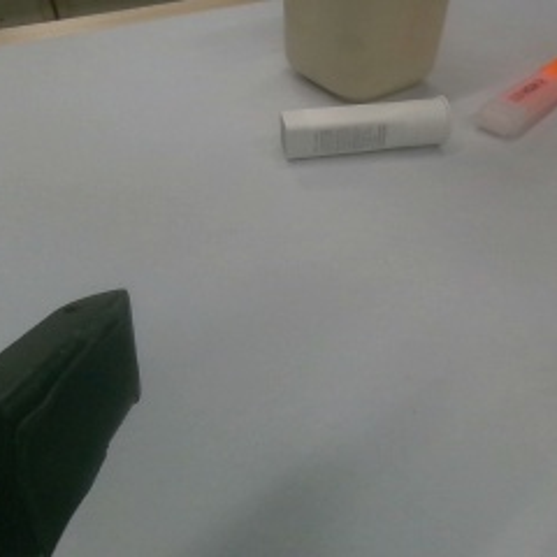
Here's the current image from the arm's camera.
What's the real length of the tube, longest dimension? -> 89mm
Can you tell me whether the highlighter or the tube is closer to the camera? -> the tube
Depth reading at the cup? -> 280mm
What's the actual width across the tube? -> 23mm
